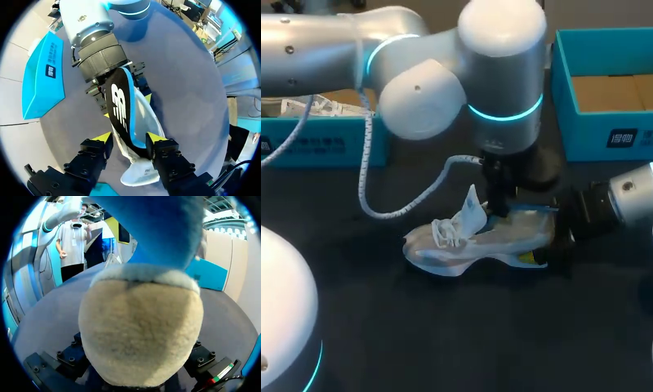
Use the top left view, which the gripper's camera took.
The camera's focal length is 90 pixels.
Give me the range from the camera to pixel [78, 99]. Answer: 26.2 centimeters
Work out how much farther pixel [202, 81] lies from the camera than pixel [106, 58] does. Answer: 11.6 centimeters
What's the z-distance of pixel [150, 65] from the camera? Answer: 24.2 centimeters
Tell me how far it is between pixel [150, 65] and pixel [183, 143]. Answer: 27.3 centimeters
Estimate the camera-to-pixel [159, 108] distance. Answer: 23.3 centimeters
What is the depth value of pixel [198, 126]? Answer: 21.4 centimeters
